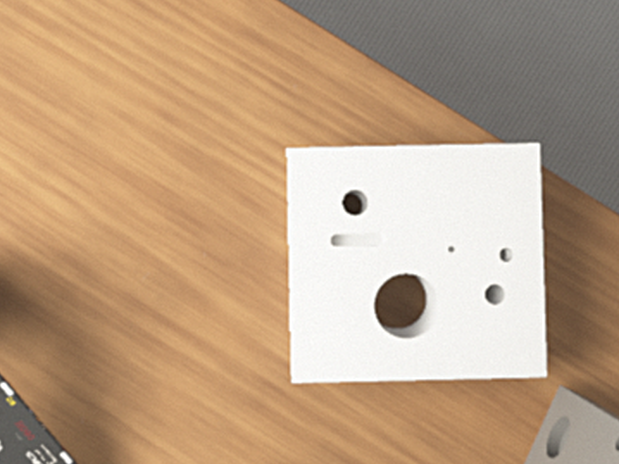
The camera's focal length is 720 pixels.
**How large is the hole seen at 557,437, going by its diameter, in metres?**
about 0.029 m

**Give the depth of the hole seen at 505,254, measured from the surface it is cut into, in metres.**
about 0.016 m

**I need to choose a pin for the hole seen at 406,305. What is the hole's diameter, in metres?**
about 0.043 m

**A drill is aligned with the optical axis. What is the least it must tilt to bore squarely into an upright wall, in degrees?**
about 90 degrees

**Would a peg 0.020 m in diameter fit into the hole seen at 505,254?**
no

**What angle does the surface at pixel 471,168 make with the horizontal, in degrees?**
about 0 degrees

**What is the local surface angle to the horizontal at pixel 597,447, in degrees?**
about 90 degrees

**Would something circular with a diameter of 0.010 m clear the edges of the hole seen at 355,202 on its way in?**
yes

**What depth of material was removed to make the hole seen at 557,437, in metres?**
about 0.009 m

